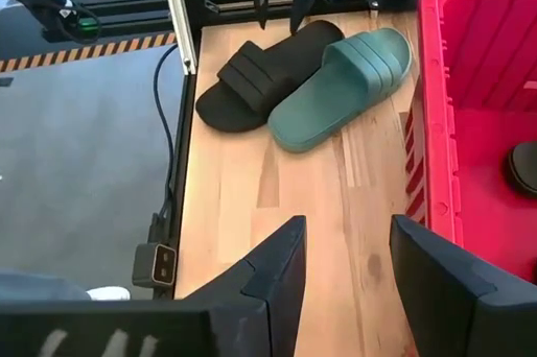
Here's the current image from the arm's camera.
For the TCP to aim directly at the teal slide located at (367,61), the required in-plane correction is 55 mm to the right and 34 mm up.
